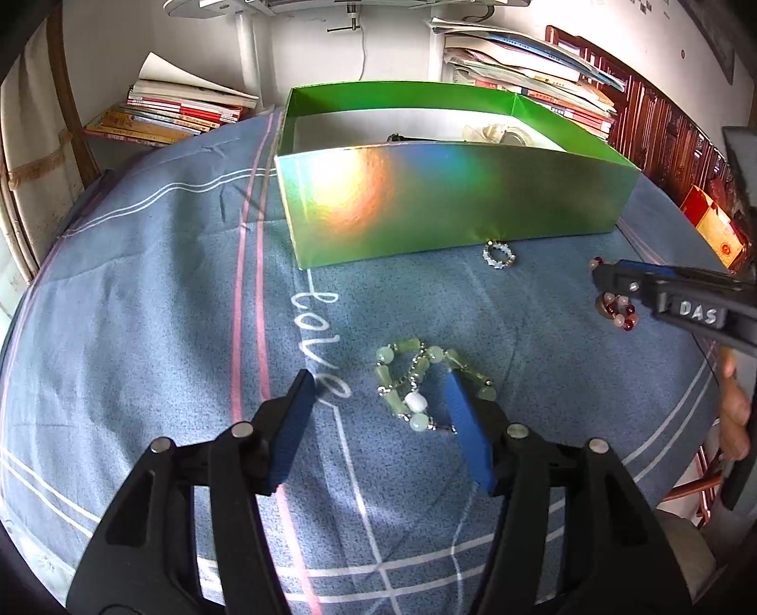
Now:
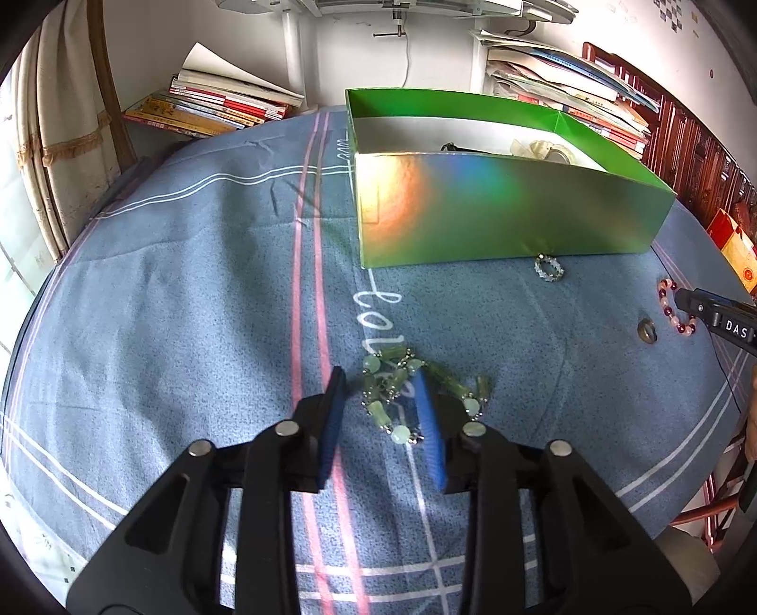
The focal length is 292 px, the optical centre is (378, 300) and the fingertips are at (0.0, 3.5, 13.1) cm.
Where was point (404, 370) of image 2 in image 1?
[339, 370]
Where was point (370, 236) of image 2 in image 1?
[301, 237]
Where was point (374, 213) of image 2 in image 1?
[302, 214]
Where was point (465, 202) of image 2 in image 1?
[408, 193]
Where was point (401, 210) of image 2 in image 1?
[334, 207]
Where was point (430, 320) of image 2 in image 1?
[367, 318]
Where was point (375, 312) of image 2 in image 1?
[311, 313]
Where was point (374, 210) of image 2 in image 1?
[302, 211]
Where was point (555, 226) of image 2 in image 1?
[507, 210]
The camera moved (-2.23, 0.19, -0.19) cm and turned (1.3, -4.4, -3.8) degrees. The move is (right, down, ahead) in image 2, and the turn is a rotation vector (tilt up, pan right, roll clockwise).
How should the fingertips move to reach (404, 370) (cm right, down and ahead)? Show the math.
In image 1: (339, 370)
Lens distortion: small
With the camera's turn undone = (339, 370) rotated by (-1.3, 4.4, 3.8) degrees = (357, 374)
Parallax in x = 357 - 404 = -47 px
Pixels from centre = 357 - 378 = -21 px
Depth = (focal length * move right - pixels from centre * move ahead) / parallax = (292 * (-2.23) - (-21) * (-0.19)) / (-47) = (-651.16 - 3.99) / (-47) = -655.15 / (-47) = 13.9 cm
Right of the camera = (x - centre x) * depth / focal length = (404 - 378) * 13.9 / 292 = 1.2 cm
Down from the camera = (y - centre y) * depth / focal length = (370 - 300) * 13.9 / 292 = 3.3 cm
Offset = (right, down, depth) - fingertips = (1.2, 3.3, 13.9) - (0.0, 3.5, 13.1) = (1.2, -0.2, 0.8) cm
Is that point where the fingertips would close? maybe
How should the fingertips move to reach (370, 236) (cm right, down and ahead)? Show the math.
In image 1: (301, 237)
Lens distortion: small
With the camera's turn undone = (301, 237) rotated by (-1.3, 4.4, 3.8) degrees = (329, 241)
Parallax in x = 329 - 370 = -41 px
Pixels from centre = 329 - 378 = -49 px
Depth = (focal length * move right - pixels from centre * move ahead) / parallax = (292 * (-2.23) - (-49) * (-0.19)) / (-41) = (-651.16 - 9.31) / (-41) = -660.47 / (-41) = 16.1 cm
Right of the camera = (x - centre x) * depth / focal length = (370 - 378) * 16.1 / 292 = -0.4 cm
Down from the camera = (y - centre y) * depth / focal length = (236 - 300) * 16.1 / 292 = -3.5 cm
Offset = (right, down, depth) - fingertips = (-0.4, -3.5, 16.1) - (0.0, 3.5, 13.1) = (-0.4, -7.0, 3.0) cm
Is that point where the fingertips would close? no
